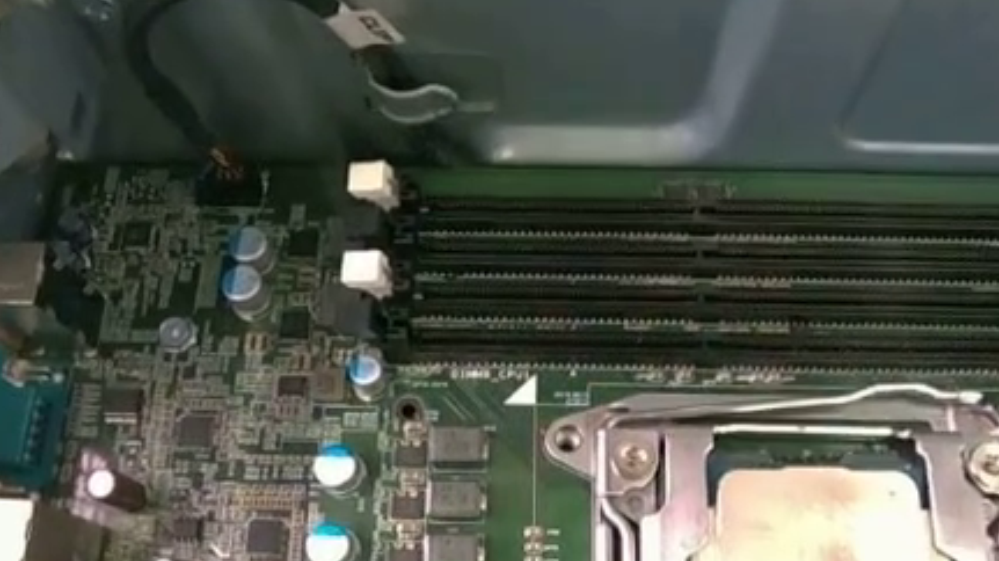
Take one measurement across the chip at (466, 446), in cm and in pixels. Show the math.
Actual span ≈ 1.1 cm
Opposite edges: (429, 446), (487, 446)
Apparent span = 487 − 429 = 58 px
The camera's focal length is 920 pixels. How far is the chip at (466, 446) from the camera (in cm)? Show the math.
Distance from the camera = focal length × actual span ÷ apparent span = 920 × 1.1 ÷ 58 = 17.4 cm
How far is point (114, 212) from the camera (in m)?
0.202
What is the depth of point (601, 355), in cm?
18.8
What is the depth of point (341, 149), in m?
0.202
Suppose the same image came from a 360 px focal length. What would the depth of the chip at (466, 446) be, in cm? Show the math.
Distance from the camera = focal length × actual span ÷ apparent span = 360 × 1.1 ÷ 58 = 6.8 cm
